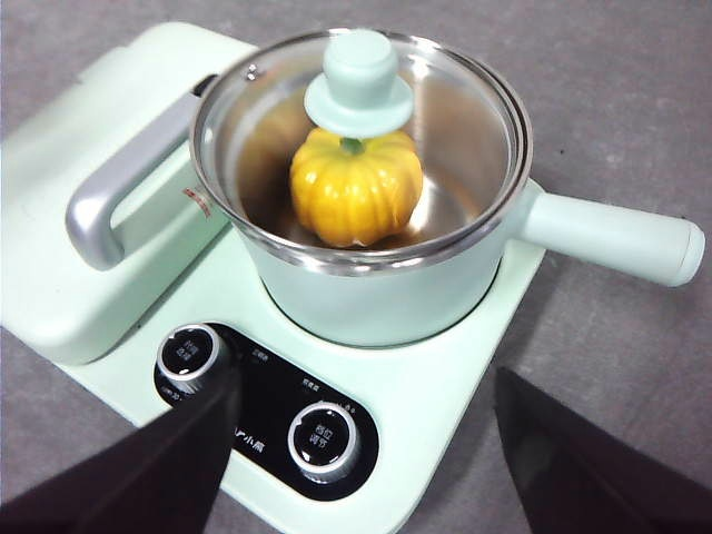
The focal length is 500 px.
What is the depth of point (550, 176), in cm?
40.4
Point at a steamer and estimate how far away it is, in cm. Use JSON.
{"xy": [367, 294], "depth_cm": 22.5}
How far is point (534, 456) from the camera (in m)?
0.097
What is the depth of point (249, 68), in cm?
26.2
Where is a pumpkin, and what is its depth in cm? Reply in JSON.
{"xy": [356, 195], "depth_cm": 27.8}
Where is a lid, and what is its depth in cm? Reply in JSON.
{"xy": [358, 78], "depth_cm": 20.6}
